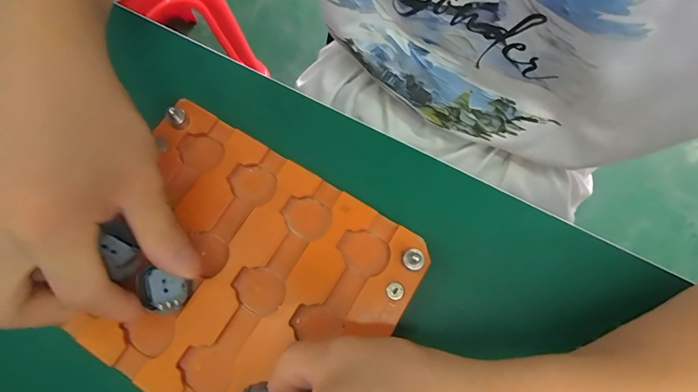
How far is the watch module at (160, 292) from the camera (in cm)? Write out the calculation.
Endpoints: (135, 276), (189, 299)
Real span ≈ 3.3 cm
Span in the image = √((189 − 135)² + (299 − 276)²) = 59 px
Focal length ≈ 380 px
Distance from the camera = focal length × real span / span in the image = 380 × 3.3 / 59 = 21.3 cm
